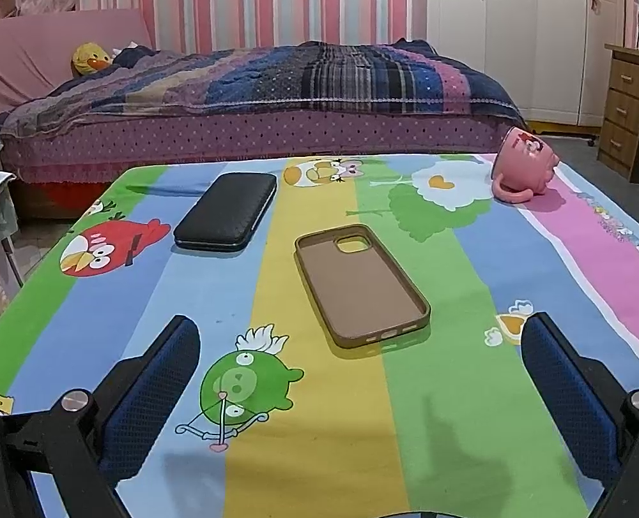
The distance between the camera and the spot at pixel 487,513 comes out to 16.0cm.
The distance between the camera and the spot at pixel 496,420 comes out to 20.9cm.
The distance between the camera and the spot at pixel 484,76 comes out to 113.1cm.
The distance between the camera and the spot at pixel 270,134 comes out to 118.7cm.
